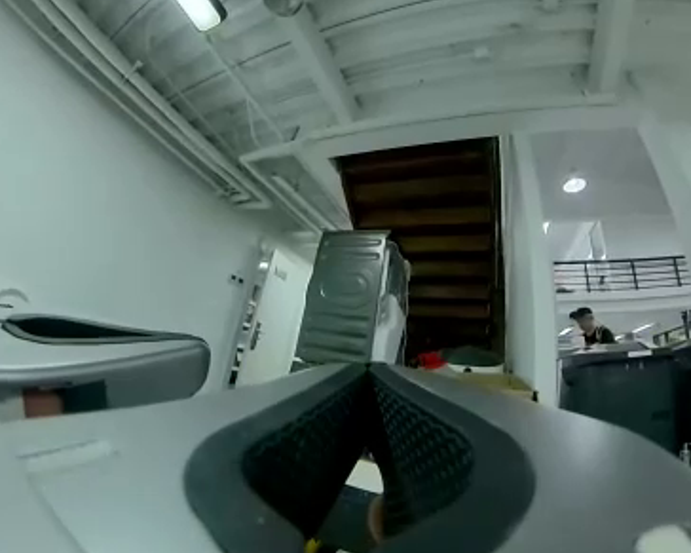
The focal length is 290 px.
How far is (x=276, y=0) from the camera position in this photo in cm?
89.2

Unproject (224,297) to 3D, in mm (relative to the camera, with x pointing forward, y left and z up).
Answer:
(2932, 1246, -236)

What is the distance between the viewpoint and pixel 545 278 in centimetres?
119.5

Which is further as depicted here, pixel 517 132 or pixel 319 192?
pixel 319 192

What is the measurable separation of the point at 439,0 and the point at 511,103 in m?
0.70

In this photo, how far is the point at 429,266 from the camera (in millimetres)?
2604

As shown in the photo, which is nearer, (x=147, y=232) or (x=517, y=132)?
(x=517, y=132)

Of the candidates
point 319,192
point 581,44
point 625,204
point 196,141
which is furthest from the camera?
point 625,204

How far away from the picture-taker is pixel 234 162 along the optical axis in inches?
98.24

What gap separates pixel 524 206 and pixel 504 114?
1.858 ft

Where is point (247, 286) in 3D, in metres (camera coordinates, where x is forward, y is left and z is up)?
(3.185, 1.088, -0.121)

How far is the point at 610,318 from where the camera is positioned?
4.44 m

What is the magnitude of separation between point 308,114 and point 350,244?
1.08 m

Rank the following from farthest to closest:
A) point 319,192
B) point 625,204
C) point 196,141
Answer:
point 625,204 → point 319,192 → point 196,141

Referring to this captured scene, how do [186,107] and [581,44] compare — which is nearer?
[581,44]

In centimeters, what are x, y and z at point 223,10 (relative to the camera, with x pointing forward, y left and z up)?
(98.6, 63.1, 123.9)

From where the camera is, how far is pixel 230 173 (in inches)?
93.64

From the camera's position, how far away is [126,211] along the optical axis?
1.99 meters

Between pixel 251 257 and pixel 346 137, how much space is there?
1888 millimetres

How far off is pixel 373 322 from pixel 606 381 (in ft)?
3.90

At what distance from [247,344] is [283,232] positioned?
1.41 m

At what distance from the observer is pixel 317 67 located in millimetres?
1374

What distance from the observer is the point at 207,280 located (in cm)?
275.0
